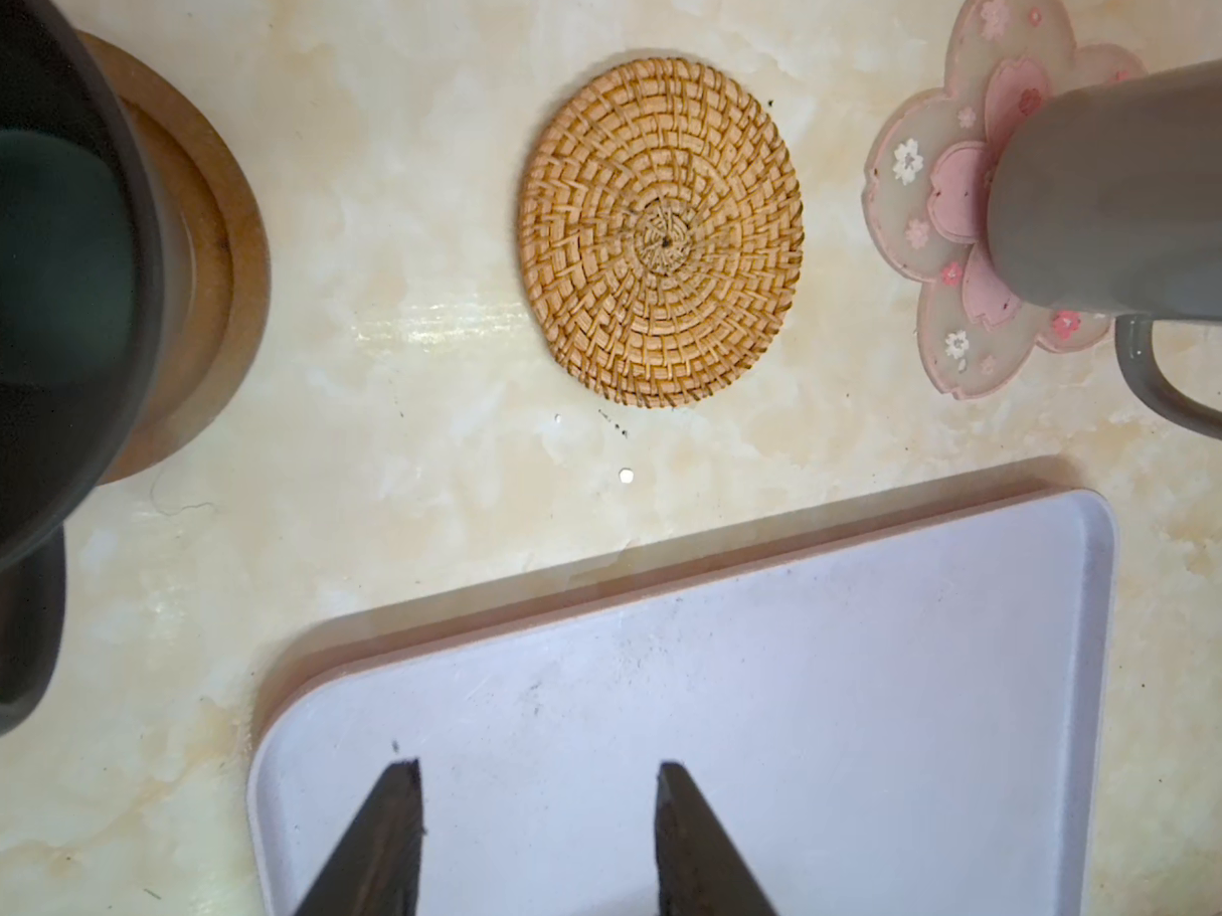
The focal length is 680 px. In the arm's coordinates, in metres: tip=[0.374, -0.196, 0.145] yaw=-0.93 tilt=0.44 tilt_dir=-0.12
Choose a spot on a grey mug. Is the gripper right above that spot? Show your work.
Grey mug: pixel (1215, 203)
Going straight down, the gripper lands at: (400, 514)
Gap right in the picture ≈ 0.217 m
Gap up in the picture ≈ 0.089 m
Picture right, in the arm's axes = (cos(yaw), sin(yaw)) = (cos(-0.93), sin(-0.93)) = (0.598, -0.802)
Picture up, in the arm's axes = (-sin(yaw), cos(yaw)) = (0.802, 0.598)
Move = gap right * picture right + gap up * picture up = 0.217 * (0.598, -0.802) + 0.089 * (0.802, 0.598) = (0.201, -0.121) m
Target = tip + move = (0.374, -0.196) + (0.201, -0.121) = (0.575, -0.317) m
Distance to move = sqrt(0.201^2 + (-0.121)^2) = 0.235 m
Lined up (within 0.02 m)? 0.235 >= 0.02, so no
